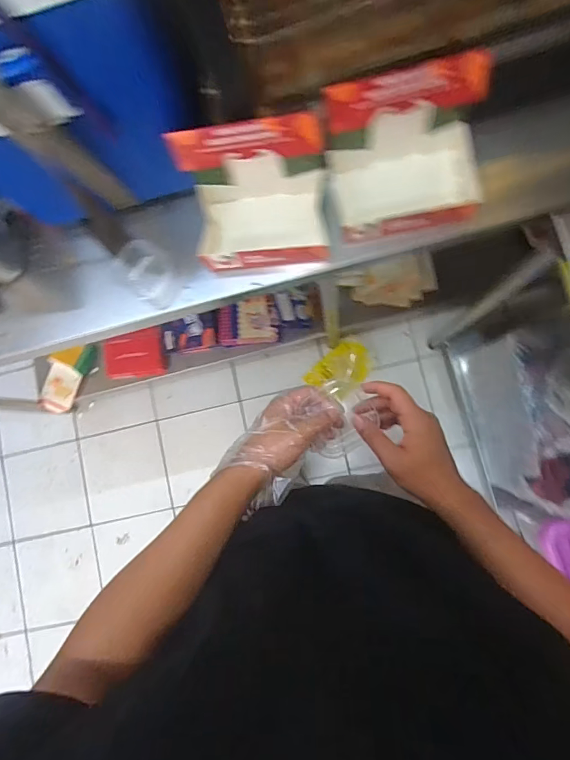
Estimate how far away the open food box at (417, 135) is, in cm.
54.8
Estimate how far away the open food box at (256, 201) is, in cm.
57.3
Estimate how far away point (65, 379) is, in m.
1.361
